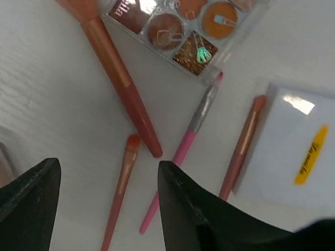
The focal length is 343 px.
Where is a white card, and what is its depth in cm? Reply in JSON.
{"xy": [321, 143], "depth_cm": 20.6}
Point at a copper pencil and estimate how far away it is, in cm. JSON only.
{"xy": [243, 148], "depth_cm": 20.9}
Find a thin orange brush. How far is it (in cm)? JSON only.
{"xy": [121, 200], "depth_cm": 21.8}
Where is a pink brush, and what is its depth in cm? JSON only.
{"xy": [184, 147], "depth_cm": 20.8}
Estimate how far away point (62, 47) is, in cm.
18.0
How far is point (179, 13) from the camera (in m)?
0.17
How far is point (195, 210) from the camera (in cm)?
8.8
